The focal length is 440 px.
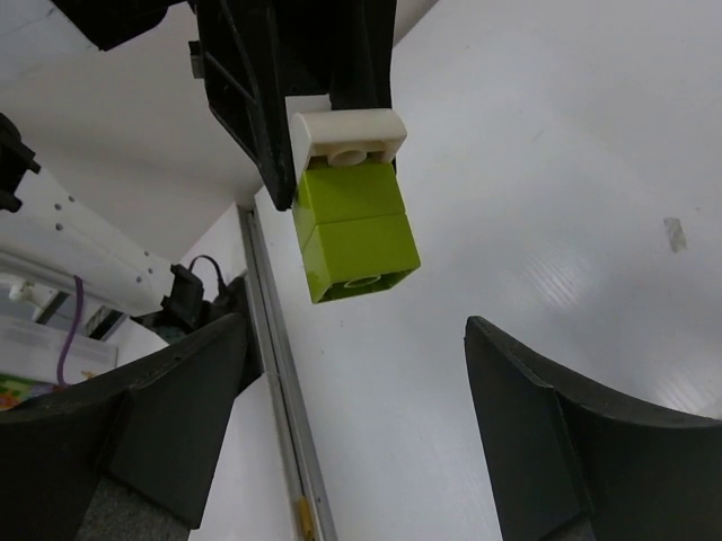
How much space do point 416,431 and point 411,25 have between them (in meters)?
0.63

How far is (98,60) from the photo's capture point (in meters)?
0.62

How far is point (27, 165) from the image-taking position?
1.274 ft

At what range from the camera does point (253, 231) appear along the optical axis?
2.506ft

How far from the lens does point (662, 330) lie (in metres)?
0.31

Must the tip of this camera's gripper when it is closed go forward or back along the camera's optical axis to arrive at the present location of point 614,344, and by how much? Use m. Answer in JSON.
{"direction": "forward", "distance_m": 0.175}

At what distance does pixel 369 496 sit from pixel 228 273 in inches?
17.84

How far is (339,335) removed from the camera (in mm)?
517

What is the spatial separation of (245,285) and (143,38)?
0.38 meters

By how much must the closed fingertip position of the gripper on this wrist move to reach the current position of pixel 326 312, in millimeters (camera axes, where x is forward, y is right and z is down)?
(400, -49, 37)

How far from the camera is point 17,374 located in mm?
730

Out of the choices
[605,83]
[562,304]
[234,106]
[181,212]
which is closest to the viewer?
[234,106]

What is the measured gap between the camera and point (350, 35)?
17.2 cm

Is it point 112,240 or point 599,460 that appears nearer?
point 599,460

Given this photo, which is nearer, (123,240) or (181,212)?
(123,240)

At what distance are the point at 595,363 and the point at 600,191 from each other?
0.15m

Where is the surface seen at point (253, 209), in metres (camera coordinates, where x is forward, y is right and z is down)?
(0.822, -0.219, -0.108)

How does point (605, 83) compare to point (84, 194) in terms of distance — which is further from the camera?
point (84, 194)

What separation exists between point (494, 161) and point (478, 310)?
0.17 meters

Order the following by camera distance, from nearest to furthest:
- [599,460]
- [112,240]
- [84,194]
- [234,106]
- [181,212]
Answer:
[599,460], [234,106], [112,240], [84,194], [181,212]

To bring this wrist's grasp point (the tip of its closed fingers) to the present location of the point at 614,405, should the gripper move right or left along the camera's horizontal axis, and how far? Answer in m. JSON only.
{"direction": "right", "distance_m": 0.047}

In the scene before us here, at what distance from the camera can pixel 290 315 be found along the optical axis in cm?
59.5

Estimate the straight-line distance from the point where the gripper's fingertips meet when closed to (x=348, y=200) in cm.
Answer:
4.1

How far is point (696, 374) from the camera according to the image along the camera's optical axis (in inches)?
11.21

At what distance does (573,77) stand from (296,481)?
0.51 m

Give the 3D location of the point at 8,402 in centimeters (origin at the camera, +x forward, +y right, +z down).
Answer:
(76.4, -63.2, 23.7)

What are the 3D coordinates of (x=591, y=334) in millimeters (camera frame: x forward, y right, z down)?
(338, 169, 51)
